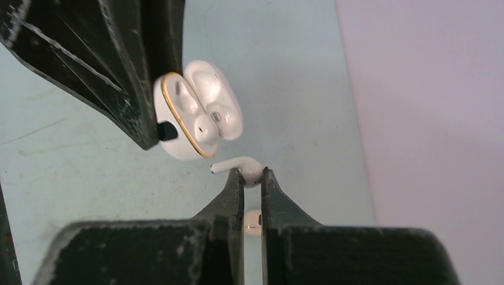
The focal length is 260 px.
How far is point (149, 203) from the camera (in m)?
0.377
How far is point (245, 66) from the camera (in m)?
0.498
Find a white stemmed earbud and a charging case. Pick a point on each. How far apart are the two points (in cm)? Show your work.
White stemmed earbud: pixel (245, 163), depth ≈ 14.2 cm
Charging case: pixel (195, 97), depth ≈ 15.0 cm
Offset across the image ≈ 4.8 cm
Depth offset = 15.0 - 14.2 = 0.8 cm
Straight-line distance = √(offset across the image² + depth offset²) = √(4.8² + 0.8²) = 4.9 cm
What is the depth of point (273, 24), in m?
0.551
